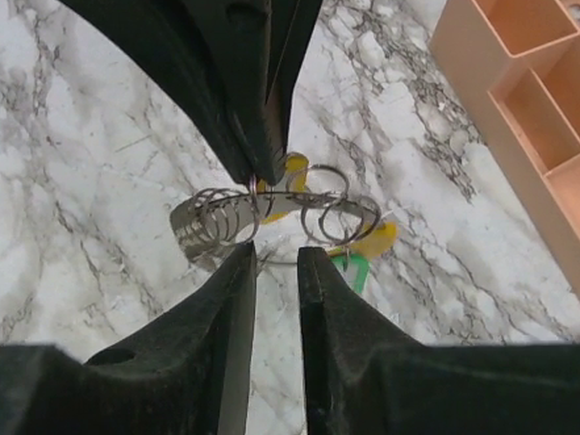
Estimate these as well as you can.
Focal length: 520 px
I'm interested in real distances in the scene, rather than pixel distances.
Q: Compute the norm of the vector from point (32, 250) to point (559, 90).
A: 17.3 inches
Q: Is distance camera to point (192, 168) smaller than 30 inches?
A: Yes
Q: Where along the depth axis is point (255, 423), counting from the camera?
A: 14.5 inches
